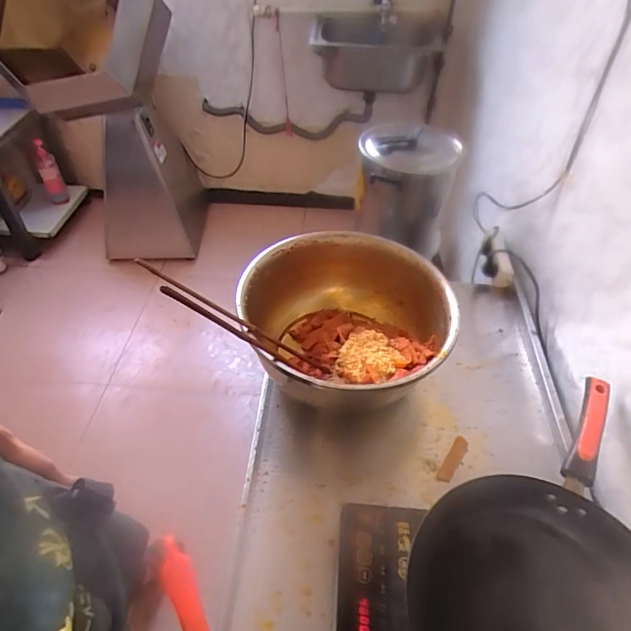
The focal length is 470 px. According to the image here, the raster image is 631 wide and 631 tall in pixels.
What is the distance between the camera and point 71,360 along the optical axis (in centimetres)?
173.9

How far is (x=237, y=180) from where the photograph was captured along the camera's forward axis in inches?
94.86

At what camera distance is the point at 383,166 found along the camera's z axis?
107.7cm

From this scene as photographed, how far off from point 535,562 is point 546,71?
927 mm

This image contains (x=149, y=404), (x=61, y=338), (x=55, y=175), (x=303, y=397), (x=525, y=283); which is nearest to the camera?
(x=303, y=397)

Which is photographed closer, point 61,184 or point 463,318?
point 463,318

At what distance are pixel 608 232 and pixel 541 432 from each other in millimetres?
367

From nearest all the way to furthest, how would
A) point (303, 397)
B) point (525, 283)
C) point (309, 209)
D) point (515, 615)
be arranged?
1. point (515, 615)
2. point (303, 397)
3. point (525, 283)
4. point (309, 209)

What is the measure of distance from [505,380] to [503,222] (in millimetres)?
474

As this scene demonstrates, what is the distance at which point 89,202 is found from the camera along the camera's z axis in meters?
2.309

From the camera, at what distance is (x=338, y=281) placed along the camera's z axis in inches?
39.93

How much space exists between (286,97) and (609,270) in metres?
1.680

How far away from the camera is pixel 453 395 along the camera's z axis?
0.907 meters

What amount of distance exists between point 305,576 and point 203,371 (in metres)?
1.222

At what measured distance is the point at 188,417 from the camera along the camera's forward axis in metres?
1.549

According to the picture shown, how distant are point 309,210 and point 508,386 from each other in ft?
5.601

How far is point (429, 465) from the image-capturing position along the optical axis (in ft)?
2.636

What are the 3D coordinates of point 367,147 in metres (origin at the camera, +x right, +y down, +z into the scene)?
(0.124, -0.405, 1.126)

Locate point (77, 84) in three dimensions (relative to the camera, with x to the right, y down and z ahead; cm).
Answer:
(-77.7, -75.6, 152.9)

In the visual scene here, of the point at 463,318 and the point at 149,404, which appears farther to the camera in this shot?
the point at 149,404

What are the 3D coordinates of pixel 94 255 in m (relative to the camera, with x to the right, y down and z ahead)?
(-1.033, -0.279, 2.185)

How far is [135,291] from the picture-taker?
6.927 ft

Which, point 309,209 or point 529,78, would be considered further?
point 309,209
